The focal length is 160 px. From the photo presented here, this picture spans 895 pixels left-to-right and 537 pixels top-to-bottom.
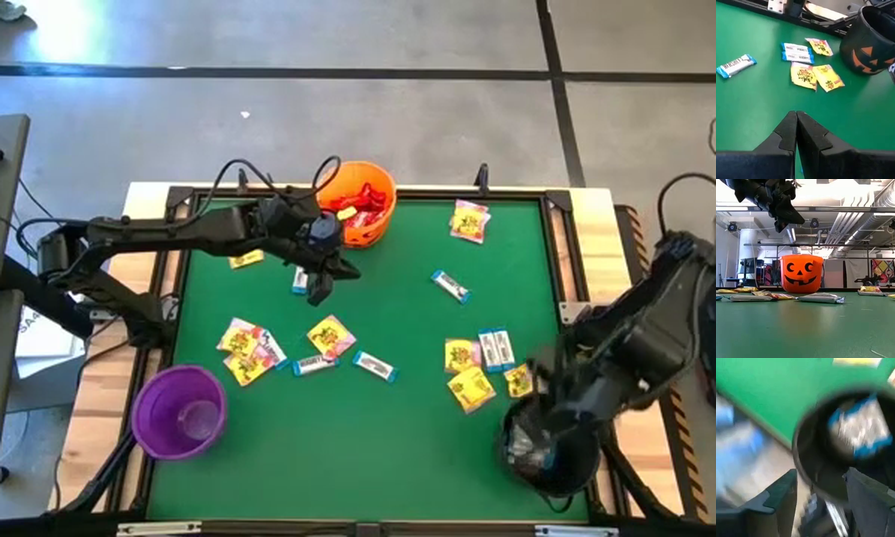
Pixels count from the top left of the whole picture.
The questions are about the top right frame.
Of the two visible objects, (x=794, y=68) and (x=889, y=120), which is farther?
(x=889, y=120)

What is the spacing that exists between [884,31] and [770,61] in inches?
14.66

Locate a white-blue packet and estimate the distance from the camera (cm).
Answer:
(736,66), 34.0 cm

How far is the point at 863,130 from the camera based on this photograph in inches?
15.59

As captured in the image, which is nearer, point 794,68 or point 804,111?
point 804,111

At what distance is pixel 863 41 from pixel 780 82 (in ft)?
0.757

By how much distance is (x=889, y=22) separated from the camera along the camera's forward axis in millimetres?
518

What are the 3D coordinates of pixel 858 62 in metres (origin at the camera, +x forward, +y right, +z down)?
(0.463, 0.143, -0.074)

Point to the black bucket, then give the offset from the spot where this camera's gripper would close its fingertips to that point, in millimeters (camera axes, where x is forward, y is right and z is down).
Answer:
(873, 44), offset (300, 167, -127)

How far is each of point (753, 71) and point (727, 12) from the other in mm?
228

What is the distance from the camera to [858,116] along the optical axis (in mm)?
415

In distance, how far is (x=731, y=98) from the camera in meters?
0.304

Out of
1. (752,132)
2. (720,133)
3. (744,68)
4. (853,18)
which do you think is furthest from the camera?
(853,18)

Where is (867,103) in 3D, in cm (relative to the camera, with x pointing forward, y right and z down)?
(45.4, 16.1, 3.7)

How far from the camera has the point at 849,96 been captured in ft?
1.446

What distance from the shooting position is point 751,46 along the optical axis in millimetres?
403

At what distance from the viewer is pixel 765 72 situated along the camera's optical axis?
0.374 meters

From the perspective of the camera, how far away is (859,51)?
0.443 m

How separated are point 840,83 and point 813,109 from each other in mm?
120
